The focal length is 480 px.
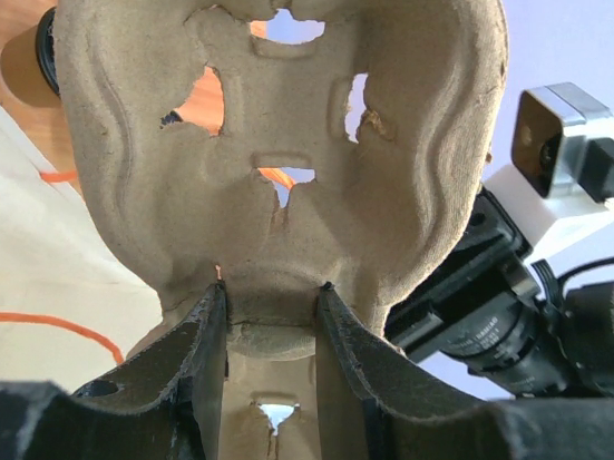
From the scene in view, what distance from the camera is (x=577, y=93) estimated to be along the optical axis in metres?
0.229

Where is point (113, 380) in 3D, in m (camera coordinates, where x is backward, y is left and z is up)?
(-0.076, 0.032, -0.025)

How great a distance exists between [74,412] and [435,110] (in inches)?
4.10

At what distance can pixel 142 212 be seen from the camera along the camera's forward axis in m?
0.129

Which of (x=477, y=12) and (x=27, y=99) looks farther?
(x=27, y=99)

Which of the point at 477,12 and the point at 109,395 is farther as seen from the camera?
the point at 477,12

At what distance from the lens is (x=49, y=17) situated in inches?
14.91

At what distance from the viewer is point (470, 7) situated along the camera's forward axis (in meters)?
0.104

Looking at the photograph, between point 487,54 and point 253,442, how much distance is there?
0.132 metres

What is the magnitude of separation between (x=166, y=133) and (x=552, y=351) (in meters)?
0.239

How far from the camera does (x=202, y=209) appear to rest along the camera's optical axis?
14.0 centimetres

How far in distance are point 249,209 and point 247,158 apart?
0.015 meters

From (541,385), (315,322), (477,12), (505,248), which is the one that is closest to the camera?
(477,12)

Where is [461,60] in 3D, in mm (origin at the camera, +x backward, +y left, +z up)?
(-110, -34, 38)

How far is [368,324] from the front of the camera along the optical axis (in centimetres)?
14.1

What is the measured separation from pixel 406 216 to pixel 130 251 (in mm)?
76

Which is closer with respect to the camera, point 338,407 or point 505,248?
point 338,407

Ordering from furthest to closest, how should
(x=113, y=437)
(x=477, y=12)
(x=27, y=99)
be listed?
(x=27, y=99) → (x=477, y=12) → (x=113, y=437)

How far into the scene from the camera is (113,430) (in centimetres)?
4.1

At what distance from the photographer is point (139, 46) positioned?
0.375 ft

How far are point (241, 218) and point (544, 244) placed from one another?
155 millimetres

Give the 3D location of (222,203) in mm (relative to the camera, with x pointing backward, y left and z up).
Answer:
(-141, 25, 8)

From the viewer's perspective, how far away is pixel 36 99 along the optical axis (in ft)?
1.405
